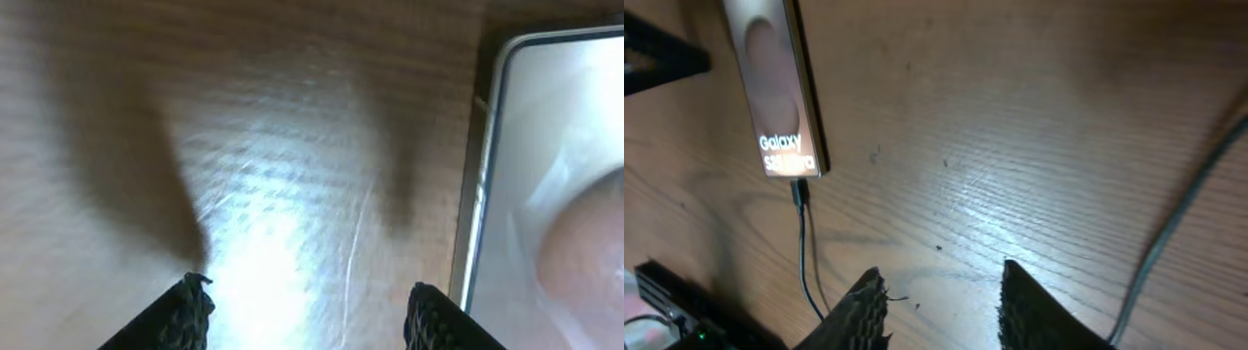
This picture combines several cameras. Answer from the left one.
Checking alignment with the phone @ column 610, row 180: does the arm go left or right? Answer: right
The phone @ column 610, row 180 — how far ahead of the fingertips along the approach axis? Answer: 0.021 m
